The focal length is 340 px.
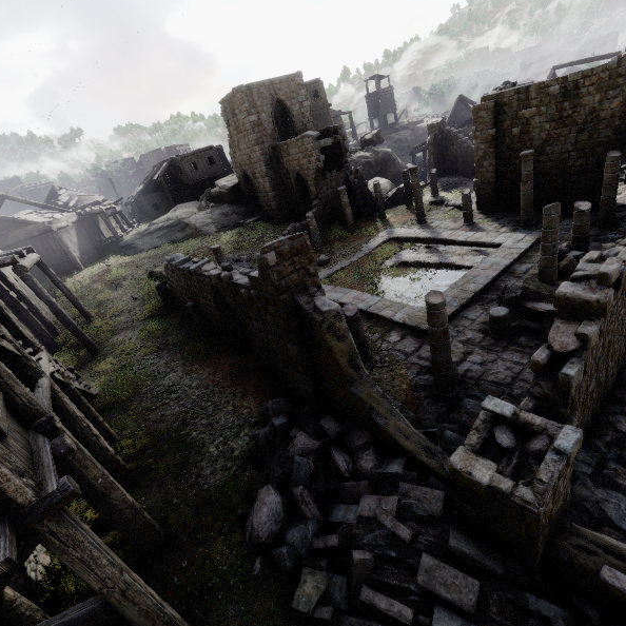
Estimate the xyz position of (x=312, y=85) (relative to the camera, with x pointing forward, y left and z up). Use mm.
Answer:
(40376, 87, 27201)

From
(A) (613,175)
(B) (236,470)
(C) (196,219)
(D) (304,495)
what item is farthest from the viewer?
(C) (196,219)

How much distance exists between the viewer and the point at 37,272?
1042 inches

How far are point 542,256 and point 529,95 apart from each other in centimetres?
1188

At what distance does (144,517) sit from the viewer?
7.32 m

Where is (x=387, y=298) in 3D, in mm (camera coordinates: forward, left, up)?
(16601, -3628, 701)

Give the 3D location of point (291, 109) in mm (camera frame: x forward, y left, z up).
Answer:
(28009, 1813, 16967)

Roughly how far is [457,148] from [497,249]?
66.4ft

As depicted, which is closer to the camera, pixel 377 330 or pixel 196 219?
pixel 377 330

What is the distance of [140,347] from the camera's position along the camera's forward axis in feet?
55.5

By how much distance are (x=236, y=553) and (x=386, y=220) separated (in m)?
24.1

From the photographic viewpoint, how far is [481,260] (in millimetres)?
17778

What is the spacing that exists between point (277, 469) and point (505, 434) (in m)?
5.49

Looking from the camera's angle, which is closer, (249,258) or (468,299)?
(468,299)

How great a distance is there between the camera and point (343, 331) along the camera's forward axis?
26.3 ft

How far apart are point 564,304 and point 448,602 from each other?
5.55 metres

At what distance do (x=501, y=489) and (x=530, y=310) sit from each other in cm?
947

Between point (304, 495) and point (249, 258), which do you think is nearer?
point (304, 495)

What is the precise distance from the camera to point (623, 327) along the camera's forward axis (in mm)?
7920

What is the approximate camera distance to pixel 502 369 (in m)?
10.5

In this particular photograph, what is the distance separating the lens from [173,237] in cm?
3081

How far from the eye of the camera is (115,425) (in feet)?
39.5

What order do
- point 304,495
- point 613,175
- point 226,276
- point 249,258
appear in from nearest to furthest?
point 304,495 → point 226,276 → point 613,175 → point 249,258
